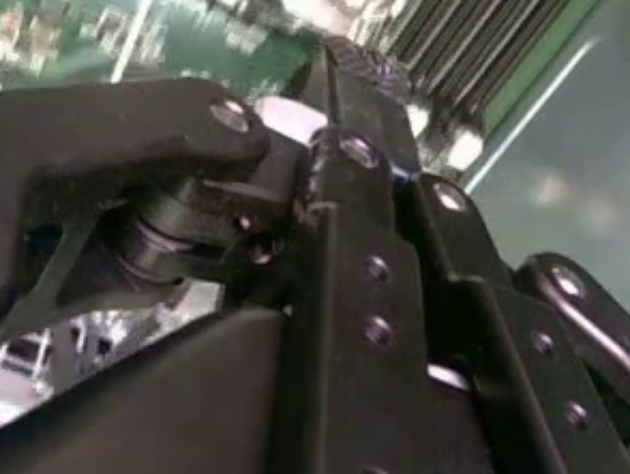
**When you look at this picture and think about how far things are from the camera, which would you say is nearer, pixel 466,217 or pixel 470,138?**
pixel 466,217

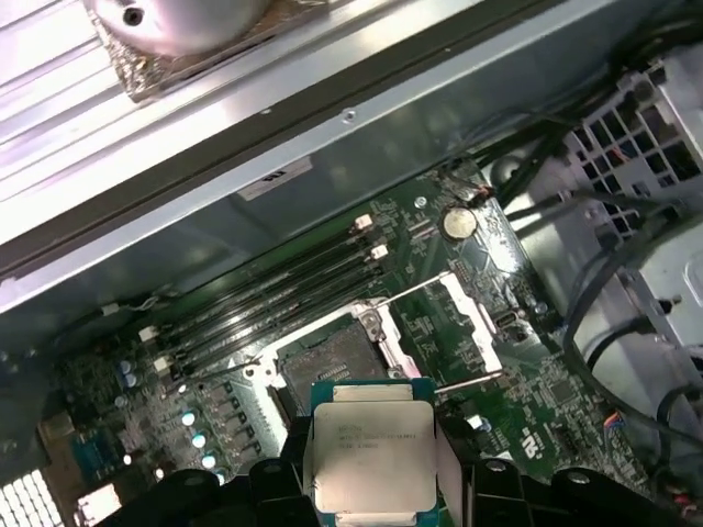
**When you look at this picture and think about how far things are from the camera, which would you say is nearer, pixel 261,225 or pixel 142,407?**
pixel 261,225

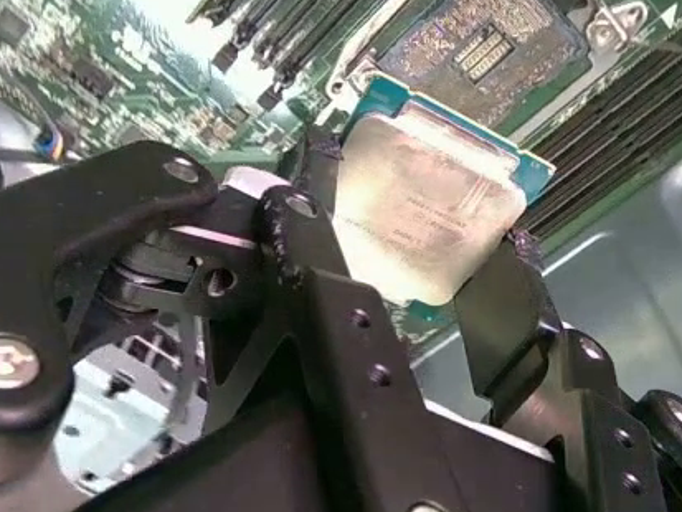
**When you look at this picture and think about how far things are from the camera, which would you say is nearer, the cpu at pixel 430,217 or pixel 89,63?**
cpu at pixel 430,217

